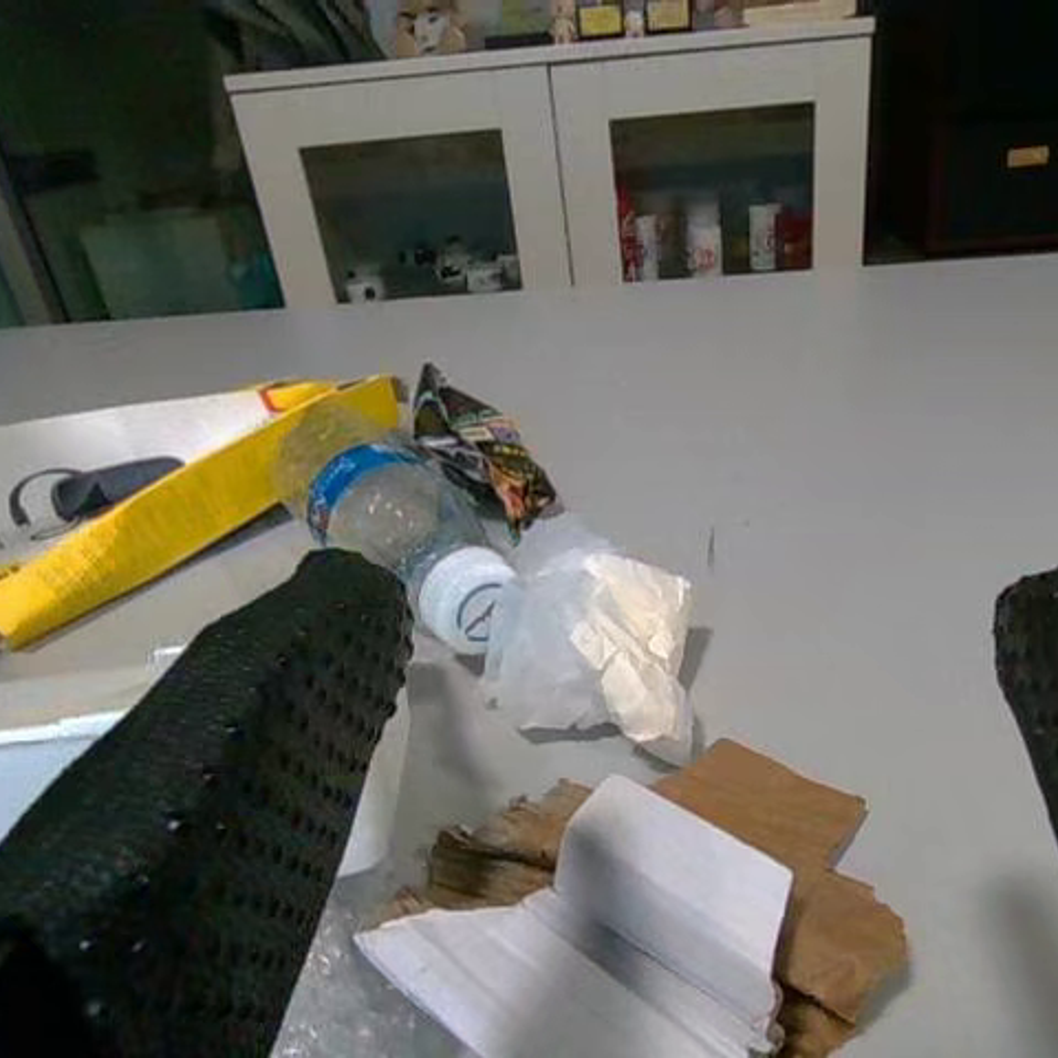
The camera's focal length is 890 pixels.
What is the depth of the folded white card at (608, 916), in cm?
15.9
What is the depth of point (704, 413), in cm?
44.5
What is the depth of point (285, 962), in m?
0.075
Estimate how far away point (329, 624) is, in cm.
8.2
